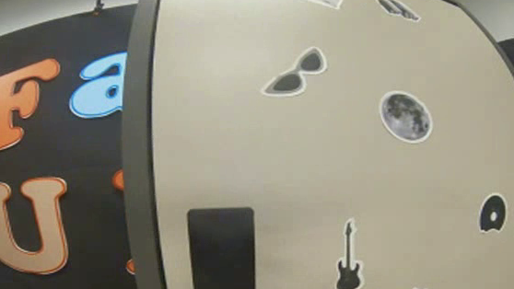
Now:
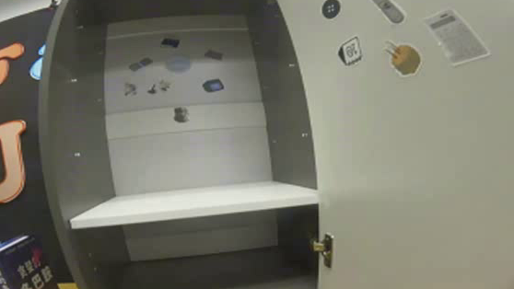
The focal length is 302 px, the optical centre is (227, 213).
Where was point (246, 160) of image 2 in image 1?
hidden
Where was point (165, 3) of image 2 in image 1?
hidden
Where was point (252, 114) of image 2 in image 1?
hidden
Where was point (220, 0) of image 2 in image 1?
hidden
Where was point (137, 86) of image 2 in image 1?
hidden
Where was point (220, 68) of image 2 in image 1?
hidden
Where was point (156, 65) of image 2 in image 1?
hidden
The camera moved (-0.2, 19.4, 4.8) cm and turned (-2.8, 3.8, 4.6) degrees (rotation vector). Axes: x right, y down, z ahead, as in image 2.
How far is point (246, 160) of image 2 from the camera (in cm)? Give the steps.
In image 1: hidden, so can't triangulate
Depth by eye ≈ 69.0 cm
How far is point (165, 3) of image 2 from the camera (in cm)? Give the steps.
In image 1: hidden, so can't triangulate
Depth by eye ≈ 53.3 cm
